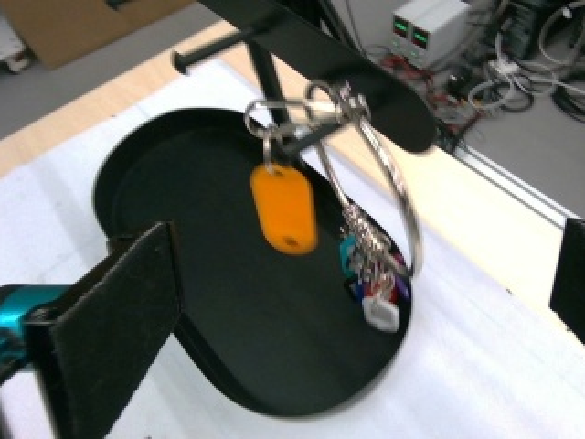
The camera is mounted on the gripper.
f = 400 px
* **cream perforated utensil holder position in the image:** cream perforated utensil holder not visible
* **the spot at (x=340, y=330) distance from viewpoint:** 26.7 cm
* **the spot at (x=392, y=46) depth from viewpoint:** 139.5 cm
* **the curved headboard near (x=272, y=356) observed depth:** no curved headboard in view
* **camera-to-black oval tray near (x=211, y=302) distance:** 29.7 cm
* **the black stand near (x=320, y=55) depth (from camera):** 14.3 cm
